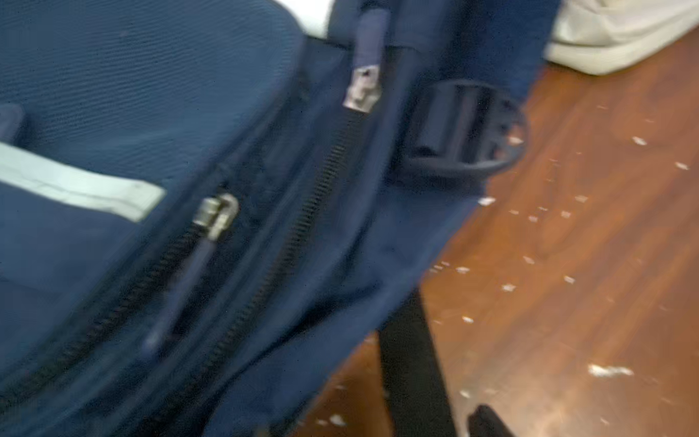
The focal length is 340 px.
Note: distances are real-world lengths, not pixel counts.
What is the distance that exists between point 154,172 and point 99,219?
19mm

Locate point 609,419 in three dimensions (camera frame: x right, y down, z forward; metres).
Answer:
(0.108, 0.077, 0.141)

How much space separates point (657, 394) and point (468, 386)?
0.08 m

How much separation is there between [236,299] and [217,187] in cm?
3.1

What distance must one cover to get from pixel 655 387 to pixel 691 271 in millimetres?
58

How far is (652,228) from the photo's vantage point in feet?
0.55

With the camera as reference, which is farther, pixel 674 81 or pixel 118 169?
pixel 674 81

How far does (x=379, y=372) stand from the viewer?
0.15 metres

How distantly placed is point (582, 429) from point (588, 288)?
0.182 feet

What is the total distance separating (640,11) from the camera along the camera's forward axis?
17.4 cm

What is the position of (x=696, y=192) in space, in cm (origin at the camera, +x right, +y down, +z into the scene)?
(18.5, -1.3, 17.3)

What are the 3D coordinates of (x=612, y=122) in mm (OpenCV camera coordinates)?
(152, -52, 188)

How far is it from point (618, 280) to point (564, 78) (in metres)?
0.11

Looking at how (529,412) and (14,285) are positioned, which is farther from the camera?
(529,412)

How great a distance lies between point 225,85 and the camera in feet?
0.39

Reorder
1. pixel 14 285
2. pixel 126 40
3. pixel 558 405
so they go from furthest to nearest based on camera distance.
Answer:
1. pixel 558 405
2. pixel 126 40
3. pixel 14 285

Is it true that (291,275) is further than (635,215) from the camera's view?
No

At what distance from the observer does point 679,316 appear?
0.15m

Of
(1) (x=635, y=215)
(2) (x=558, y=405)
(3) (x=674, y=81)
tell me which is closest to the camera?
(2) (x=558, y=405)

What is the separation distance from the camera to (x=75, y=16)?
12.9 centimetres

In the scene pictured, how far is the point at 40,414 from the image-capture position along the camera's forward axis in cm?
8.8

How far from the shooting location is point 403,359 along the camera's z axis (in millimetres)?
150

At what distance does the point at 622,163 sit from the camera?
179mm
